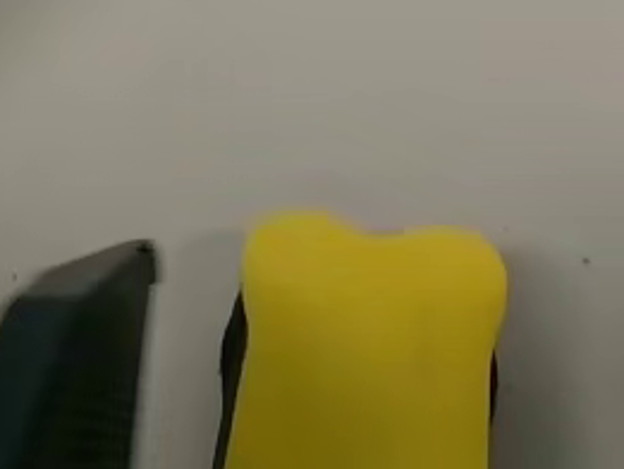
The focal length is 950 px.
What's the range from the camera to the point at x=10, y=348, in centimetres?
~7.3 cm
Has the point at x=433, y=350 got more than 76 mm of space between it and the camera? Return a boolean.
true
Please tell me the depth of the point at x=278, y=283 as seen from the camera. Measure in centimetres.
~12.0 cm
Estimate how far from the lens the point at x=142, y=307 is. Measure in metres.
~0.102 m
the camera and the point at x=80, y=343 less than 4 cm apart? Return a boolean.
false
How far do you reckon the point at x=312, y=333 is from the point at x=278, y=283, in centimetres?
~0.8 cm
